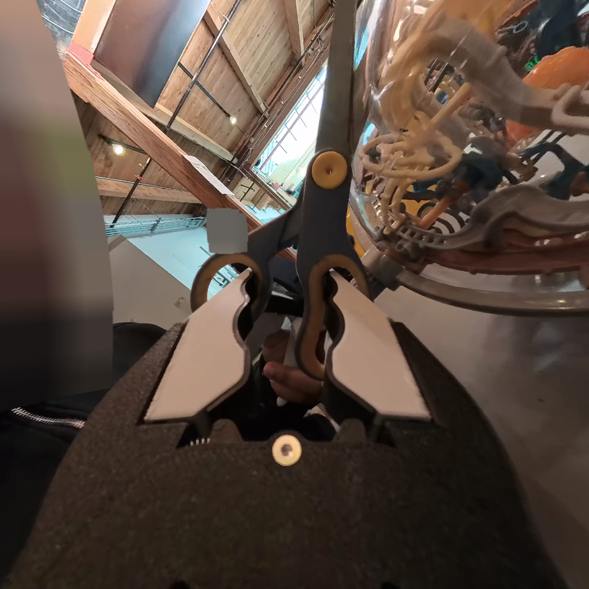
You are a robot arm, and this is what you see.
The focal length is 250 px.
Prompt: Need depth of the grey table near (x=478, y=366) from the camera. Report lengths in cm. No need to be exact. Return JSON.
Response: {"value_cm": 17}

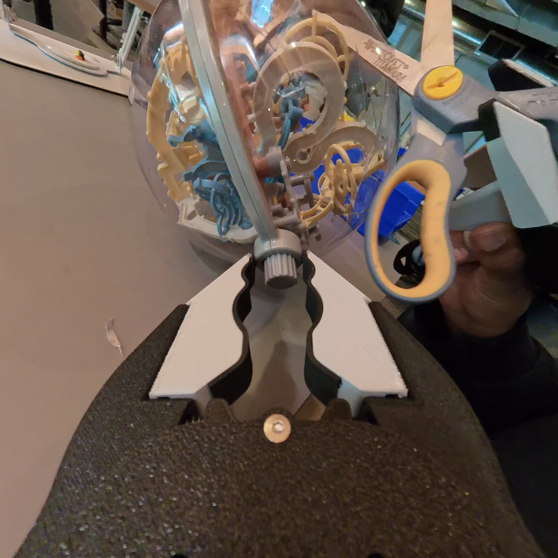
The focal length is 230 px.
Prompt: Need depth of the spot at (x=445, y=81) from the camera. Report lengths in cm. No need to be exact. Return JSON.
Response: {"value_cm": 12}

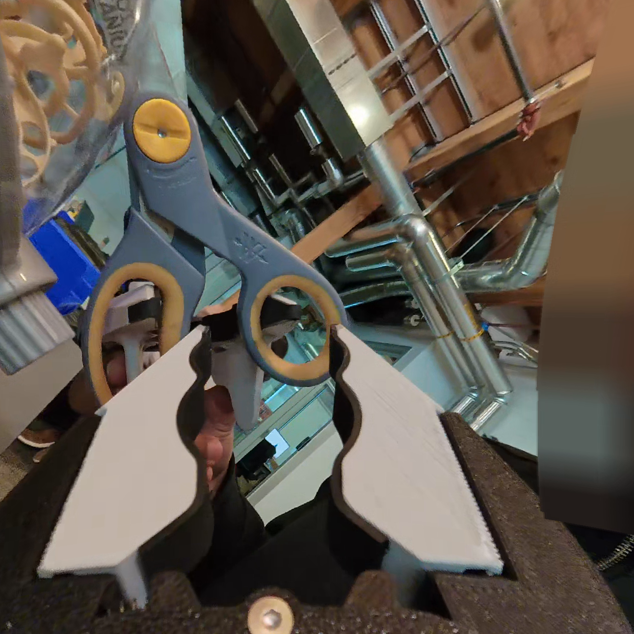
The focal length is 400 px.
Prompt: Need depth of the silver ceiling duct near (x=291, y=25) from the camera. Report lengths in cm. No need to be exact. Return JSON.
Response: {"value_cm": 265}

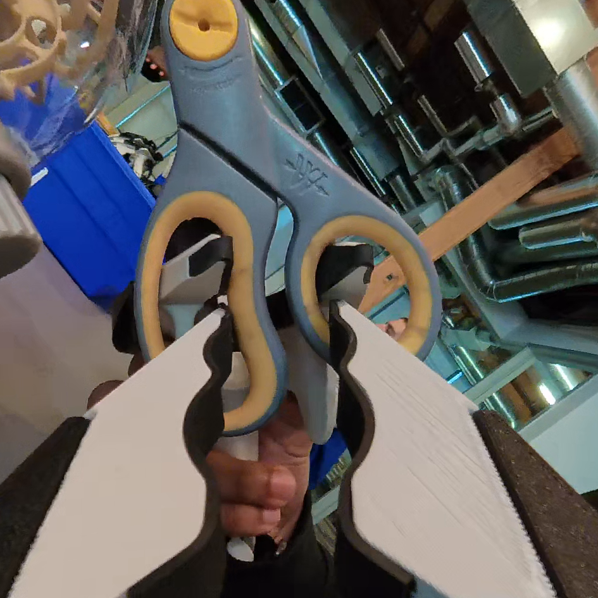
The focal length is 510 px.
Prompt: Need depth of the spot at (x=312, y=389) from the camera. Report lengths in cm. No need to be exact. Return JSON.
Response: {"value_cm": 17}

